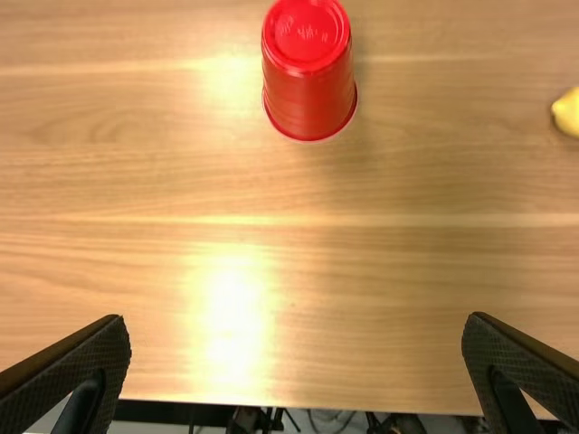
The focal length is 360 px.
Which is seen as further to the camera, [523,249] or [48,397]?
[523,249]

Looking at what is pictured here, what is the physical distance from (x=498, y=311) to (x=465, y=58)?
249 mm

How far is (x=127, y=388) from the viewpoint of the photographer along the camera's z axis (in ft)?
1.133

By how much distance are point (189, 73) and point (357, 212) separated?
22.6 centimetres

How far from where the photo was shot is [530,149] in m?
0.338

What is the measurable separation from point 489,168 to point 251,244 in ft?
0.794

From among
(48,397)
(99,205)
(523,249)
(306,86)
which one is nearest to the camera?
(48,397)

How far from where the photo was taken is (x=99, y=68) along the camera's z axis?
375 mm

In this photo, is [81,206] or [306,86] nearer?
[306,86]

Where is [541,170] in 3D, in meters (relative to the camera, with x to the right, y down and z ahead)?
(0.239, -0.043, 0.336)

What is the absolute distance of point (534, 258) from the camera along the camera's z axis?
0.329m

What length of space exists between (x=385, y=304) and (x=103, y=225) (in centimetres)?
29.3

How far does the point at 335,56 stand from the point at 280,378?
0.285 meters

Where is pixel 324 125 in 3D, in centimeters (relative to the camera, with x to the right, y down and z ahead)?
(2.9, -8.3, 32.6)

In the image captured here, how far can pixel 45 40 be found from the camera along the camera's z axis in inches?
15.03

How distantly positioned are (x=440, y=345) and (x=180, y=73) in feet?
1.229

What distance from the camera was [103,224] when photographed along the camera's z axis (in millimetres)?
361

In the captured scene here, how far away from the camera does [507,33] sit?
13.74 inches

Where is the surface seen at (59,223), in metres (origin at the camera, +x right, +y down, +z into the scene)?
(-0.242, 0.009, 0.364)

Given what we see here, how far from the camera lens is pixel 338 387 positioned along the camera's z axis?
1.089 ft

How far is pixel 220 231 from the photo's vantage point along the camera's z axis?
0.352 m

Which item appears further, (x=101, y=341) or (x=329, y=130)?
(x=329, y=130)

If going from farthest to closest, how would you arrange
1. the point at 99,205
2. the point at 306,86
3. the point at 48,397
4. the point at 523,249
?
the point at 99,205, the point at 523,249, the point at 306,86, the point at 48,397
